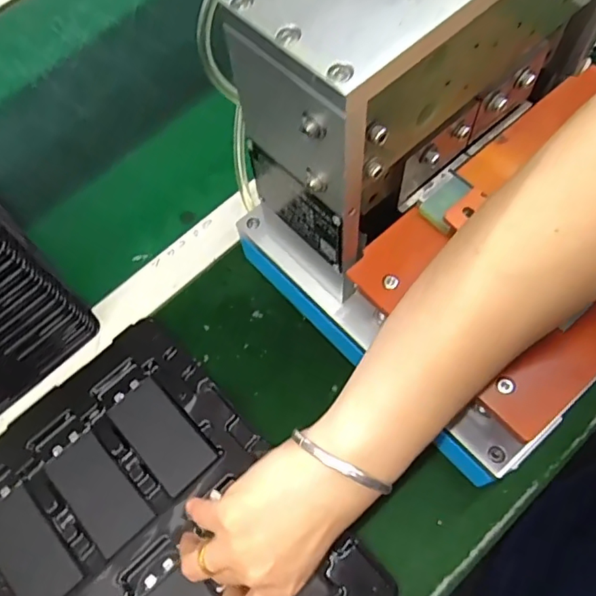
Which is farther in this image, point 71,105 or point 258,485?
point 71,105

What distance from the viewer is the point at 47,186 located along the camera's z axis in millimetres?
537

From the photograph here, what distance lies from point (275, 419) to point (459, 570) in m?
0.160

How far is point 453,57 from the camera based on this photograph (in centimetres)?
25.5

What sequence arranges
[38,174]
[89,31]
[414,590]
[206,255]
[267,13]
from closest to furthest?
[267,13] < [414,590] < [206,255] < [38,174] < [89,31]

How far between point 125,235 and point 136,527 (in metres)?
0.247

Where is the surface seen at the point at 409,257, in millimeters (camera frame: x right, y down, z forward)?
(66, -23, 328)

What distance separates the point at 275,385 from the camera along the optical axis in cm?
41.3

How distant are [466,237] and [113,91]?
45.0cm

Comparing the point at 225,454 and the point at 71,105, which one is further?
the point at 71,105

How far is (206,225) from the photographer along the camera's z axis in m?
0.477

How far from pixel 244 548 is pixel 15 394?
0.236m

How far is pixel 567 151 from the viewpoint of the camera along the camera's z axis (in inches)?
10.01

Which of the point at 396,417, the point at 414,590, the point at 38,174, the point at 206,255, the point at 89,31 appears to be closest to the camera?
the point at 396,417

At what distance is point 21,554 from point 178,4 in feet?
1.778

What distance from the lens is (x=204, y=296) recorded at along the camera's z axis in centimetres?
44.5

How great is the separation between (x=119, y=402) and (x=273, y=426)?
0.391 ft

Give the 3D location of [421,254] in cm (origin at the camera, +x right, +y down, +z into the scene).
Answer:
(7.3, -2.5, 33.0)

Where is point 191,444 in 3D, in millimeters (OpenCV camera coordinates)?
(-78, 108, 385)

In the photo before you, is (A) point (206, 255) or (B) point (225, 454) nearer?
(B) point (225, 454)

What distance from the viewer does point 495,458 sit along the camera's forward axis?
12.87 inches

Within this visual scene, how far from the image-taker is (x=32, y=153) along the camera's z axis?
1.793 ft

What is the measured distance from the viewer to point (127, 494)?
0.372 metres
